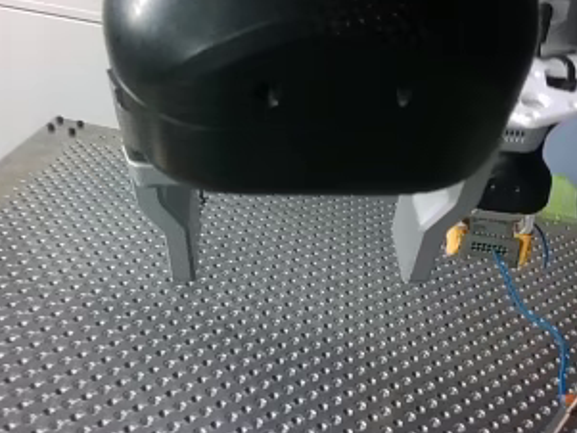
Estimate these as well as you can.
What's the range from the camera to point (x=367, y=238) (mm)? It's 705 mm away.
Tell me the distance from the camera to point (x=68, y=182). Use mm. Depth: 696 mm.
From this vantage point, how far off is point (x=4, y=106) (mm)? It's about 1381 mm away.
Depth estimate for point (x=123, y=303), please. Use mm. 529 mm from the camera.
does point (x=117, y=165) exceed 1000 mm in distance from the camera
Write 1 for yes and 0 for no. 0
Out of point (x=112, y=131) and point (x=392, y=418), which one is the farther away? Point (x=112, y=131) sits farther back.
Any idea how far point (x=123, y=303) is from point (x=112, y=131) (mm)? approx 389 mm
